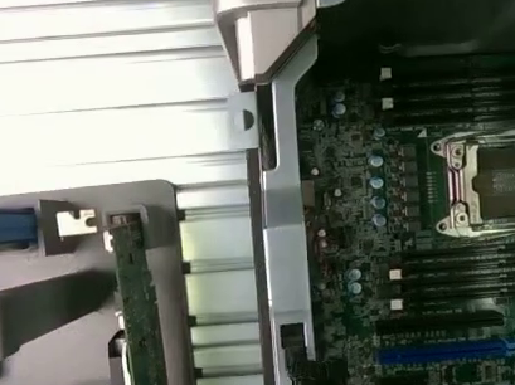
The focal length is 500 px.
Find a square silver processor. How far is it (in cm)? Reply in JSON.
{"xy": [508, 172], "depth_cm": 35.0}
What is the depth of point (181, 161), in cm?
36.8
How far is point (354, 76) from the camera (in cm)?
35.1
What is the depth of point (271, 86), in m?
0.215
